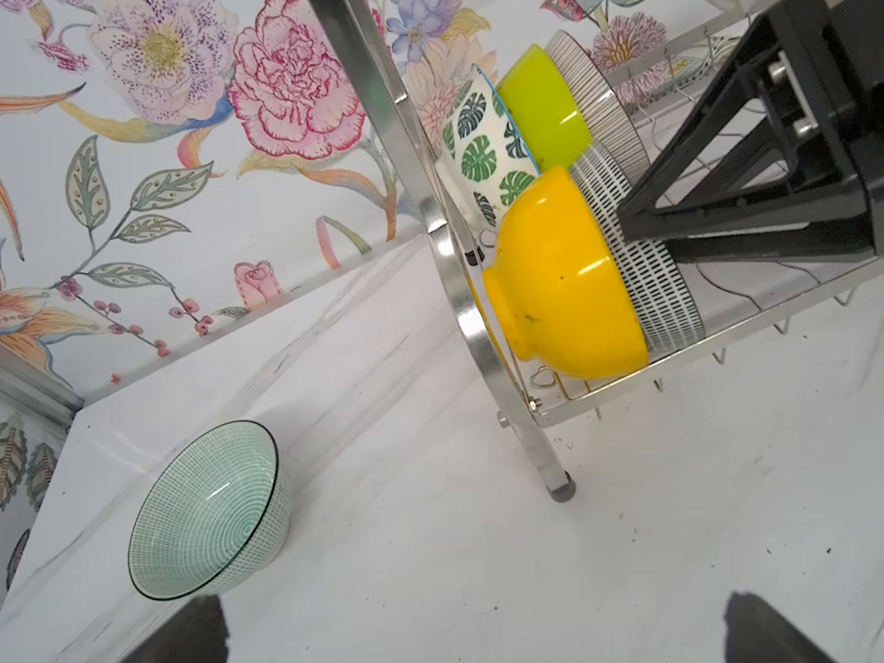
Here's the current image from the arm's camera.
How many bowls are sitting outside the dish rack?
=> There is one bowl outside the rack.
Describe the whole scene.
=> A metal wire dish rack holding bowls in several colours and patterns stands on a white marble-look surface, with a pale green bowl sitting to its left. A black mechanical gripper reaches in from the right towards the bowls in the rack. Behind them is a white wall covering printed with colourful flowers and leaves.
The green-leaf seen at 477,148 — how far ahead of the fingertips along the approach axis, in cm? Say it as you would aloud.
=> Twenty-seven centimetres.
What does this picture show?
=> It shows a black gripper near patterned and coloured bowls in a metal dish rack, with a pale green bowl on the white surface nearby and a floral backdrop.
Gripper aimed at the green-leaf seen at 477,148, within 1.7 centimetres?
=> Nope.
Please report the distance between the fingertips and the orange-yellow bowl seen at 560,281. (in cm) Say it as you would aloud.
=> Sixteen centimetres.
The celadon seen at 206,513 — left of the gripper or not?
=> Yep.
